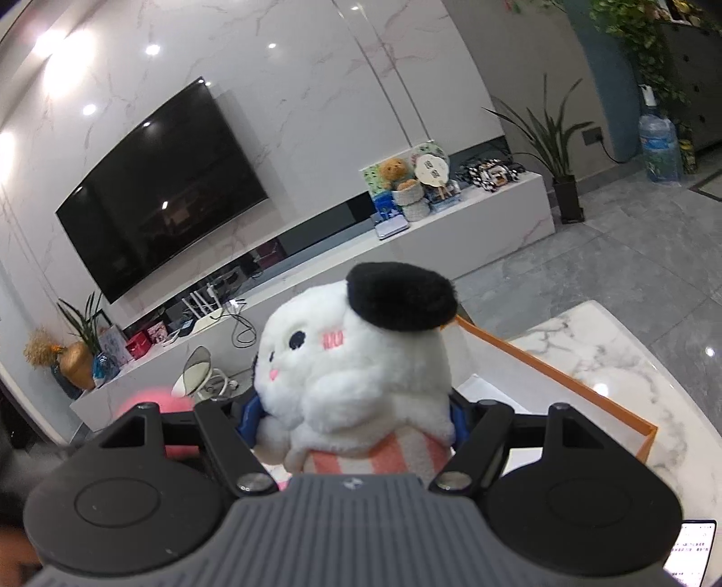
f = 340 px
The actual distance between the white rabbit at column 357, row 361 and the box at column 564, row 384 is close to twenty-eight centimetres.
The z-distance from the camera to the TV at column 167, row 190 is one hundred forty-three centimetres.
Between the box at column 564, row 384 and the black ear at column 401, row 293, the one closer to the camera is the black ear.
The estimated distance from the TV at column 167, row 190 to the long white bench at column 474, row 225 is one hundred forty-eight centimetres.
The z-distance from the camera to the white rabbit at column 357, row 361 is nine centimetres.
